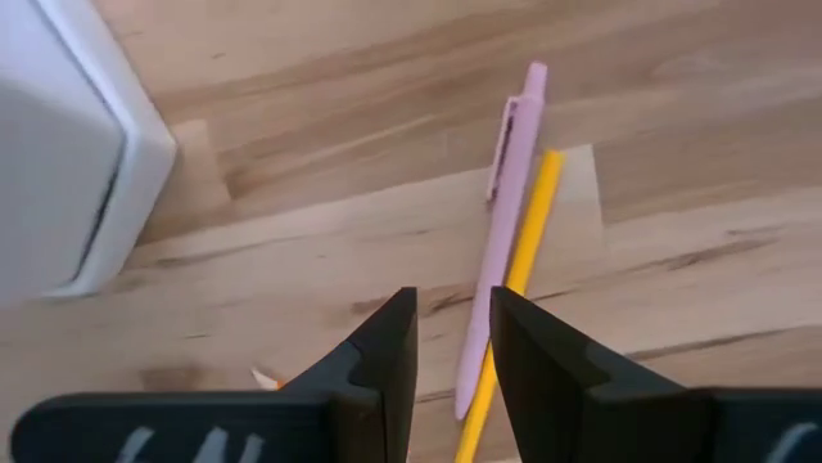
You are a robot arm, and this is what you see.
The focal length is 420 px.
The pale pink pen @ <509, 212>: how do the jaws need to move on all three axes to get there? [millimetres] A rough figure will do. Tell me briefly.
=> 24 mm right, 7 mm up and 55 mm forward in the hand's frame.
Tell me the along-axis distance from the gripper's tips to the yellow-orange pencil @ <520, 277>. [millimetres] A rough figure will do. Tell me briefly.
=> Approx. 51 mm.
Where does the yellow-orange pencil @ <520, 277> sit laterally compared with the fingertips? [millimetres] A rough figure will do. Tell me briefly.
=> Just about 30 mm right.
